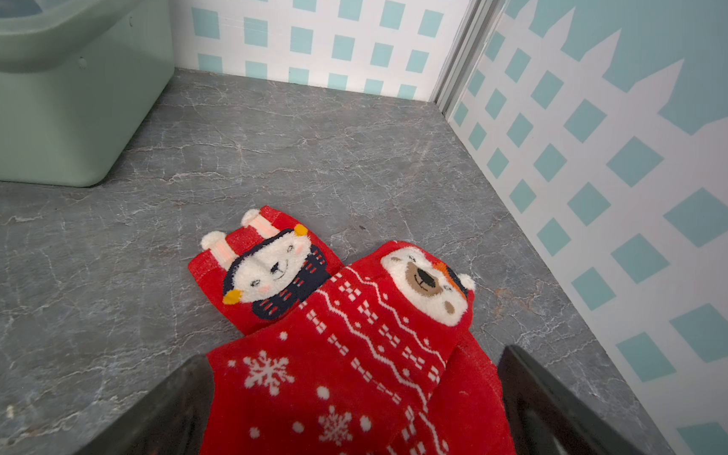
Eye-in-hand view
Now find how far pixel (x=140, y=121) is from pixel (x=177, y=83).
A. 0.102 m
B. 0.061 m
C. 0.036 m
A
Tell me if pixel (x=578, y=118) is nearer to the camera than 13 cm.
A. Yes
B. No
B
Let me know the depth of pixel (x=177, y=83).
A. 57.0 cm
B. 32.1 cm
B
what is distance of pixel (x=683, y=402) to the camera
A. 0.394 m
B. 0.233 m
B
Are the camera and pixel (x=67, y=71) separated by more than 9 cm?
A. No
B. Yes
B
